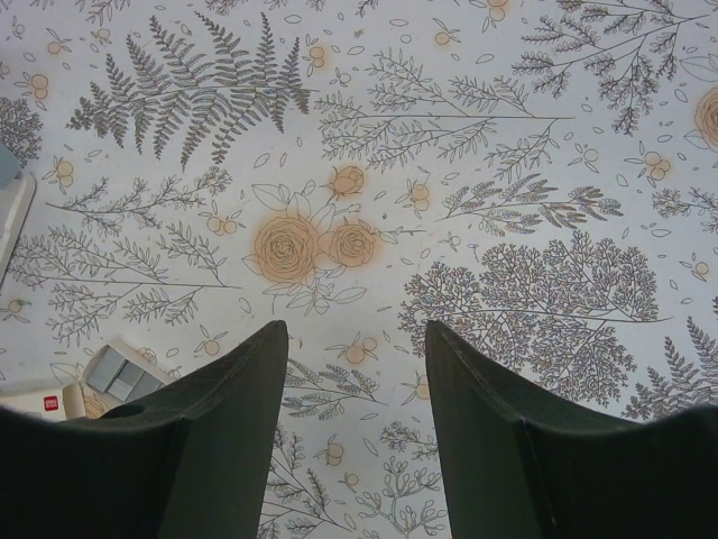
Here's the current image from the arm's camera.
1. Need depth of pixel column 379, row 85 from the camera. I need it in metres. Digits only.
0.273
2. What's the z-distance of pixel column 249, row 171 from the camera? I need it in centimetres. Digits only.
27.5
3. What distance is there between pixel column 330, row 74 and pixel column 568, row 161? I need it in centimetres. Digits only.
15.6
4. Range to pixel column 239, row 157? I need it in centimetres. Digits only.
27.6
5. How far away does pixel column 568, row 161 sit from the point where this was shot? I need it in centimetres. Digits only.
26.6
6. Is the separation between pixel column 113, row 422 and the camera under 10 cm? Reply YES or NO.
YES.
